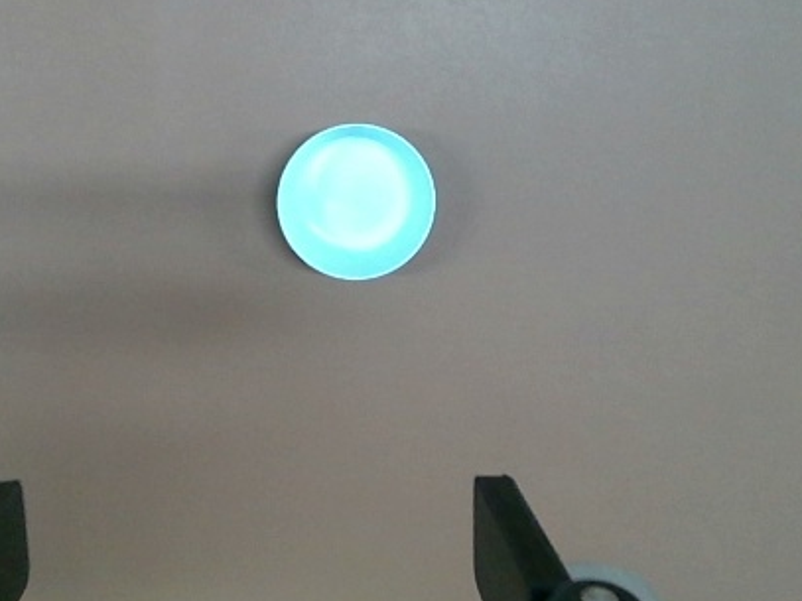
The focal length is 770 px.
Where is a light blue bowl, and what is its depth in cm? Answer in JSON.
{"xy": [355, 186], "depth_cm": 61.9}
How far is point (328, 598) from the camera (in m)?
0.686
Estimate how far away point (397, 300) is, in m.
0.640
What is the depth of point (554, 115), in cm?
60.9
